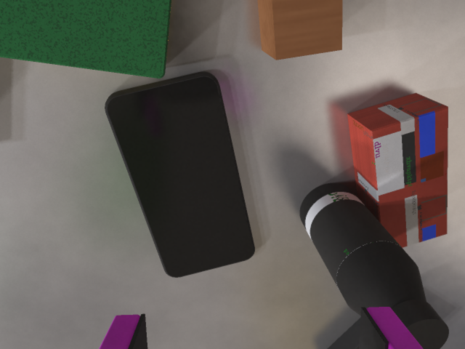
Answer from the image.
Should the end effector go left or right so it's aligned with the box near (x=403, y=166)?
Right.
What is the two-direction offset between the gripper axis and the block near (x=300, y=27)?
Right by 0.030 m and up by 0.131 m.
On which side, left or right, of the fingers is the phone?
Left.
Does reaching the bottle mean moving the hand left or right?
Right.
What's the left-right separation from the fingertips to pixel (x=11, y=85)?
Left by 0.141 m.
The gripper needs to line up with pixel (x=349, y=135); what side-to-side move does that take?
Right by 0.081 m.
